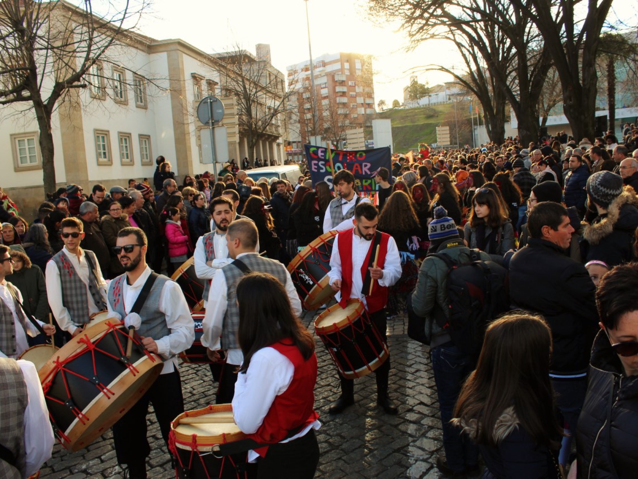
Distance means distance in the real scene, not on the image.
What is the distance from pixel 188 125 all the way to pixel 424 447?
34.8 metres

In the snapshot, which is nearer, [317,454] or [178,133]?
[317,454]

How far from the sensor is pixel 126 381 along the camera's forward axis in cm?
360

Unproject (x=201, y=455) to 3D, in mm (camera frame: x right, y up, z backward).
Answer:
(-647, -1188, -2993)

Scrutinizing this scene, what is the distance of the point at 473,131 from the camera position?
2505 inches

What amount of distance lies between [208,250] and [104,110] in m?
27.1

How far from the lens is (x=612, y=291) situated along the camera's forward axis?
2.19 m

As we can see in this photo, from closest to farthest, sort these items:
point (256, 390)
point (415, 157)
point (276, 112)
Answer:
1. point (256, 390)
2. point (415, 157)
3. point (276, 112)

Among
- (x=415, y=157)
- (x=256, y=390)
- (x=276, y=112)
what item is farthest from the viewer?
(x=276, y=112)

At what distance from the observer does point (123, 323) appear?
3.80 meters

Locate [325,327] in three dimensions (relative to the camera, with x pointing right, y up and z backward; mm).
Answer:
(55, -768, -4722)

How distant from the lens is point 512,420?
2.39 metres

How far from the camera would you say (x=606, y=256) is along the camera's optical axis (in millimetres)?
4479

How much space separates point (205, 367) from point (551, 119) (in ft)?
239

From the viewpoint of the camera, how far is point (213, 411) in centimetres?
341

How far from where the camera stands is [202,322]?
4.58m

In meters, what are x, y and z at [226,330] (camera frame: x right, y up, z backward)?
(-0.71, -0.70, -4.17)

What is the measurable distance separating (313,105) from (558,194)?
5009 cm

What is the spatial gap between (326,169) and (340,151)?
1.44 ft

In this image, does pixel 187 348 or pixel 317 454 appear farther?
pixel 187 348

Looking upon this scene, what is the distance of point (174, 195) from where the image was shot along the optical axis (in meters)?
10.0

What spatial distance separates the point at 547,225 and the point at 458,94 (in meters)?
55.8

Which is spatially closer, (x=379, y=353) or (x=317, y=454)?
(x=317, y=454)
